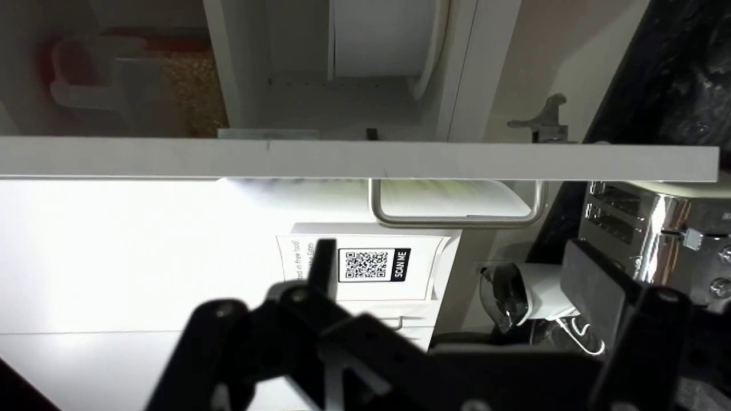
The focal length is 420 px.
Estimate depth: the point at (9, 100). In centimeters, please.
50.2

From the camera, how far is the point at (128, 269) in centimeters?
70.3

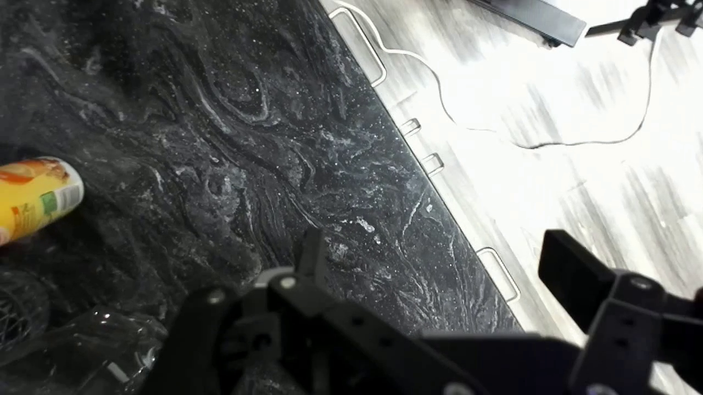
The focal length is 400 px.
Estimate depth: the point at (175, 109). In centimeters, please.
44.2

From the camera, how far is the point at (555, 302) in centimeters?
145.4

